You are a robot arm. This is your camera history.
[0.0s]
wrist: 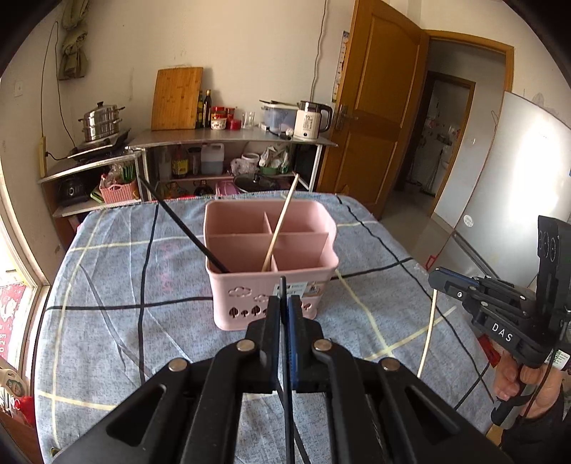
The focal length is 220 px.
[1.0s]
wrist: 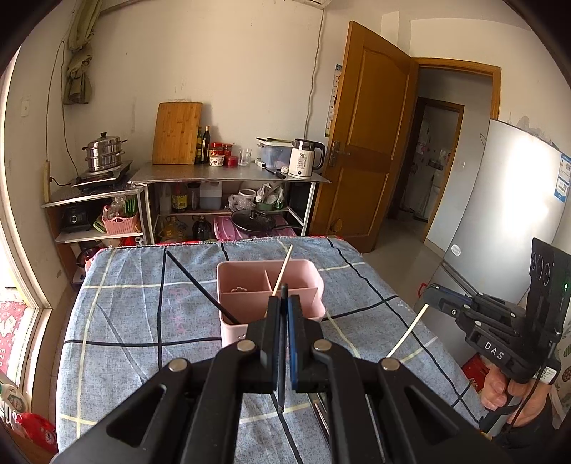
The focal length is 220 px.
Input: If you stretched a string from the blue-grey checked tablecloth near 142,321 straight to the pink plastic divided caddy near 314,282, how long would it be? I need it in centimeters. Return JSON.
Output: {"answer_cm": 32.2}
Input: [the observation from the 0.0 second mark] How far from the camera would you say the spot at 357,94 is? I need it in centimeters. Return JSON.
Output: {"answer_cm": 114.2}
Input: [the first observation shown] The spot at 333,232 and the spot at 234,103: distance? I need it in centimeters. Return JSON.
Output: {"answer_cm": 144.2}
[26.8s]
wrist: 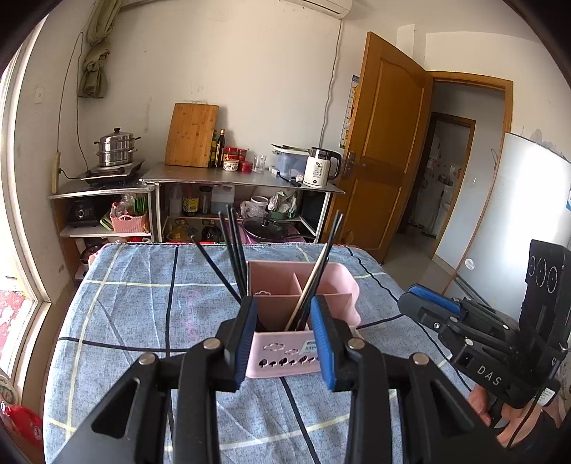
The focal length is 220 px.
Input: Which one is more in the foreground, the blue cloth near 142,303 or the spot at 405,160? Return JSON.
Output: {"answer": "blue cloth near 142,303"}
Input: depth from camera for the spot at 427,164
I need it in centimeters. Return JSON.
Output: {"answer_cm": 280.6}
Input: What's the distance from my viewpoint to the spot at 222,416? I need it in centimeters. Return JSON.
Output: {"answer_cm": 20.7}
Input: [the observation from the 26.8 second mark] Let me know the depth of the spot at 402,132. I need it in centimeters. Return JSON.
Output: {"answer_cm": 136.6}
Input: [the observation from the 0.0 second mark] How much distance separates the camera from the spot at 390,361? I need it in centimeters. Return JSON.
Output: {"answer_cm": 6.7}
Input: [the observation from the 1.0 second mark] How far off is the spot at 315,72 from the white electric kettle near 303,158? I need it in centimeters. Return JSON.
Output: {"answer_cm": 86.0}
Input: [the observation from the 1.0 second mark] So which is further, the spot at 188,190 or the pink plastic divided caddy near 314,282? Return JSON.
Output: {"answer": "spot at 188,190"}
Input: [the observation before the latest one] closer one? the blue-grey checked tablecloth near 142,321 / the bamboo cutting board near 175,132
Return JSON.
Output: {"answer": "blue-grey checked tablecloth"}
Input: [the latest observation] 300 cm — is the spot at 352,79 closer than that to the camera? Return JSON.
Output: {"answer": true}
